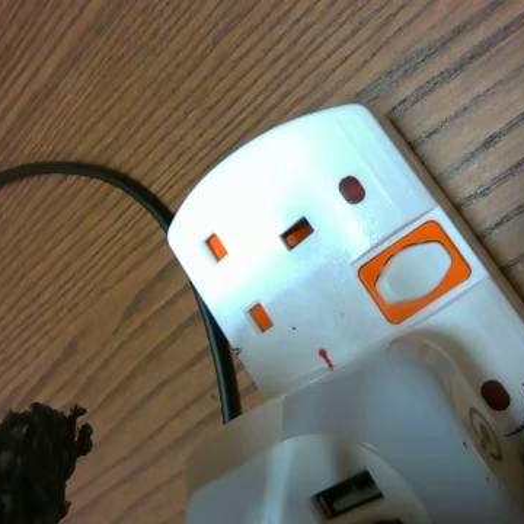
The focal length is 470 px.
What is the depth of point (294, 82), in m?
0.137
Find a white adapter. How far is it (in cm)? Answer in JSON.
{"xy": [339, 466], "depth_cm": 8.1}
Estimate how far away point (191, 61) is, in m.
0.152
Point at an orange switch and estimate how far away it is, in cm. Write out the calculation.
Position in the image: (412, 272)
Endpoints: (373, 300), (454, 246)
Size in pixels = √((454 - 373)² + (300 - 246)²) = 97 px
Real size ≈ 2.1 cm
Depth = focal length × real size / size in pixels = 470 × 2.1 / 97 = 10.2 cm
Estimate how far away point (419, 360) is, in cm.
8.5
